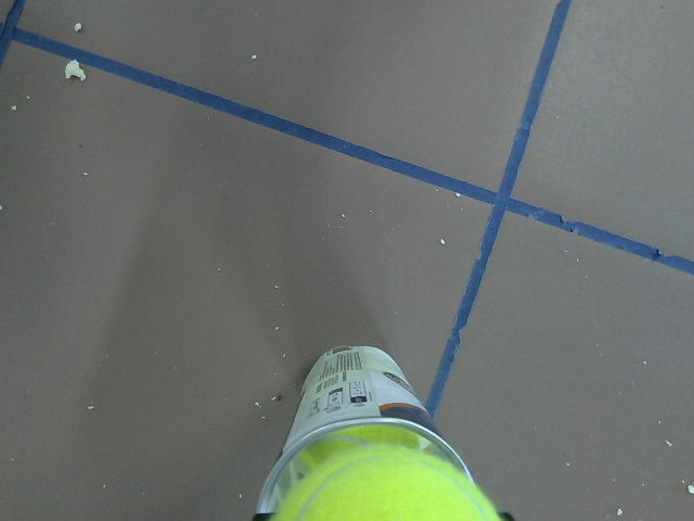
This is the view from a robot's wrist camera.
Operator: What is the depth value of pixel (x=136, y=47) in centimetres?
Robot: 38.3 centimeters
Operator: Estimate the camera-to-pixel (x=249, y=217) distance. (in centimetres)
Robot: 38.0 centimeters
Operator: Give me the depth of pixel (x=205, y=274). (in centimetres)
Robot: 37.9 centimeters
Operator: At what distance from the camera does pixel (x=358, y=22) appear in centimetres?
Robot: 38.4 centimeters
